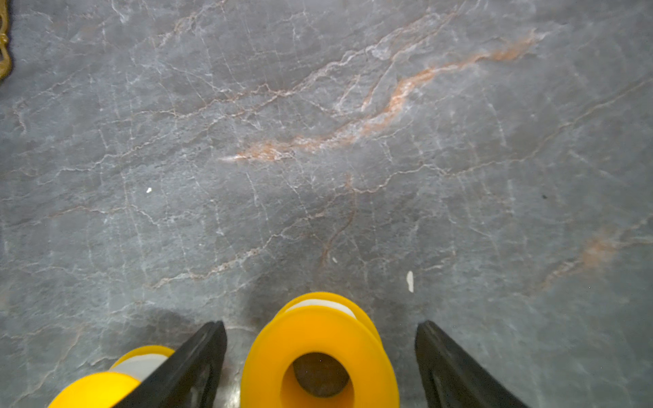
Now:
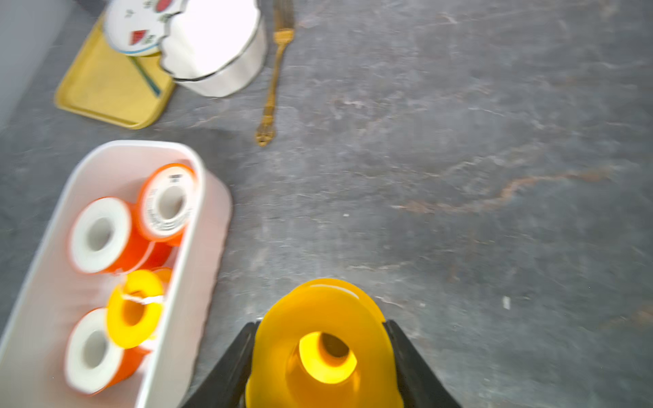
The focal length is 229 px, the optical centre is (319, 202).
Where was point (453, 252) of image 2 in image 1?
[325, 217]
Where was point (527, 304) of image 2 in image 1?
[440, 276]
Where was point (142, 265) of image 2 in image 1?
out of view
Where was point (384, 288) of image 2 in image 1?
[221, 304]
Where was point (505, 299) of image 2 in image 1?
[409, 276]
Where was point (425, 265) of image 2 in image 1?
[284, 248]
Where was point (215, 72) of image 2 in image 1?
out of view
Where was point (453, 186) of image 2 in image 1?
[317, 106]
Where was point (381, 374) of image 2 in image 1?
moved
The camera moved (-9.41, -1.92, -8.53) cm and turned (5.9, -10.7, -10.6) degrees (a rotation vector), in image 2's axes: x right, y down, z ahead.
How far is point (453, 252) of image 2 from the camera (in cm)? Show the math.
Match in image 1: (325, 217)
Lens distortion: small
With the camera's turn undone = (325, 217) rotated by (-5.9, 10.7, 10.6) degrees = (363, 246)
Parallax in x = 363 - 453 = -90 px
Pixels from centre = 363 - 319 = 44 px
Depth = (focal length * move right - pixels from centre * move ahead) / parallax = (229 * (-9.41) - 44 * (-8.53)) / (-90) = (-2154.89 - (-375.32)) / (-90) = -1779.57 / (-90) = 19.8 cm
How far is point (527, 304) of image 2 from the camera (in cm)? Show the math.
Match in image 1: (440, 276)
Lens distortion: small, but non-square pixels can throw off triangulation
Depth by eye: about 17.7 cm
